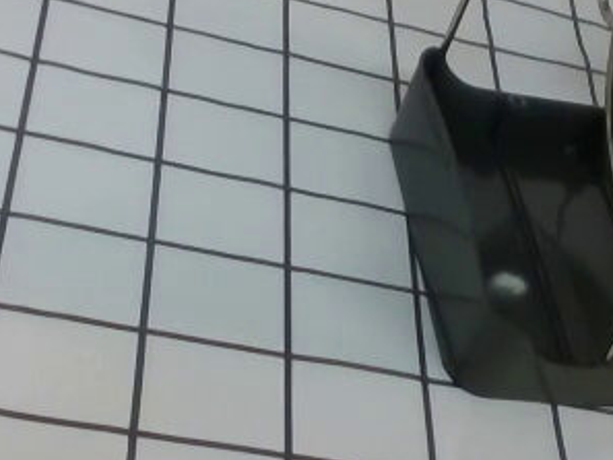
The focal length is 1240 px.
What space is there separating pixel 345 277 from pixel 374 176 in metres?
0.055

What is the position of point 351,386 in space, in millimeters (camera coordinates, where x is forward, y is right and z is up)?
(394, 14, -50)

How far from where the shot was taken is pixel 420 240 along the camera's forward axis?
440 millimetres

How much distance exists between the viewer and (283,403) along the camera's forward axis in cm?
38.2

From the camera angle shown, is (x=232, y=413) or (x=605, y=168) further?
(x=605, y=168)

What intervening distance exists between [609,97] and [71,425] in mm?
220

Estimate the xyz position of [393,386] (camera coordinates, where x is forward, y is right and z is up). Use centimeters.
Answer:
(39.9, 2.8, -5.1)

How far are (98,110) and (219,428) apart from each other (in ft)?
0.444

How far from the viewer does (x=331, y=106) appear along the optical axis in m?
0.485

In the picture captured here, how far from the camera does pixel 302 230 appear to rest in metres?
0.436

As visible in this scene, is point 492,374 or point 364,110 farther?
point 364,110

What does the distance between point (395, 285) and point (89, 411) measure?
0.397 ft

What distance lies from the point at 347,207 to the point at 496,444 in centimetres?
10.6

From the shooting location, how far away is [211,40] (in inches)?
19.32

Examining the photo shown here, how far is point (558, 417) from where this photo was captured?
0.409 m

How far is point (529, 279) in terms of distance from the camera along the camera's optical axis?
0.454m

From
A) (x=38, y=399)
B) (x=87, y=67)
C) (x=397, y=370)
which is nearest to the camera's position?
(x=38, y=399)

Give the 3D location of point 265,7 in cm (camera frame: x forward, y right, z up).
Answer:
(51.5, -1.6, 9.0)

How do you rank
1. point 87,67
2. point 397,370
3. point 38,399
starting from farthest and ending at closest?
1. point 87,67
2. point 397,370
3. point 38,399

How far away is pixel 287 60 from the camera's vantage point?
1.627 ft

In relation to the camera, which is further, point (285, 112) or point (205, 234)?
point (285, 112)

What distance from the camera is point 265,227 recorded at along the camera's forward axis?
1.414 ft
